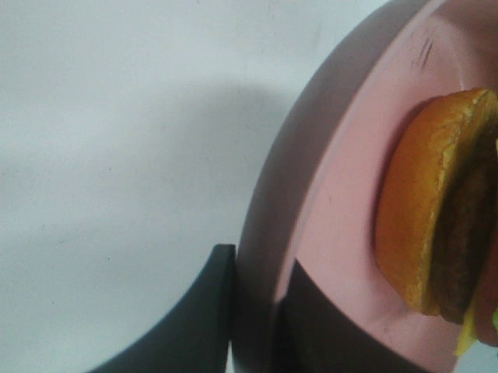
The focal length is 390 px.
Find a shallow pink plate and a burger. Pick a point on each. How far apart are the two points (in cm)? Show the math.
Shallow pink plate: pixel (417, 50), depth ≈ 14.0 cm
Burger: pixel (436, 231), depth ≈ 15.0 cm
Offset across the image ≈ 6.7 cm
Depth offset = 15.0 − 14.0 = 1.0 cm
Straight-line distance = √(offset across the image² + depth offset²) = √(6.7² + 1.0²) = 6.8 cm
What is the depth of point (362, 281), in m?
0.157
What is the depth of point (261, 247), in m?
0.088
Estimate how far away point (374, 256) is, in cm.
16.4
